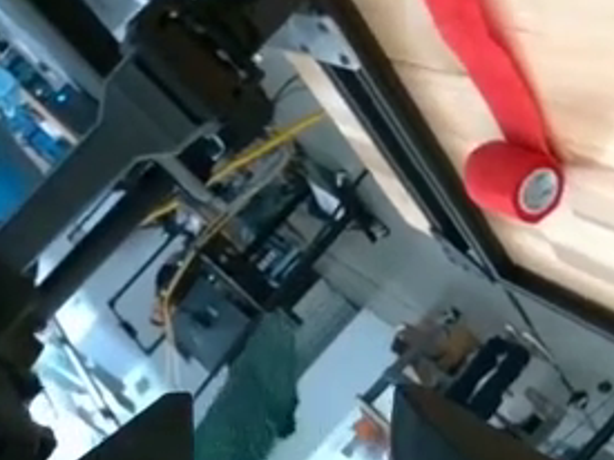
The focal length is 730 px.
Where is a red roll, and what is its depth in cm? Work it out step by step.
Position in the image: (510, 173)
Edge pixels: (464, 166), (561, 195)
Apparent size = sqrt((561 - 464)^2 + (195 - 166)^2) = 101 px
Actual size: about 6.6 cm
Distance from the camera = focal length * actual size / apparent size = 730 * 6.6 / 101 = 47.7 cm
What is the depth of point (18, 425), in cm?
24.1
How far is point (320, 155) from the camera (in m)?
4.57
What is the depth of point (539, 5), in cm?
36.3
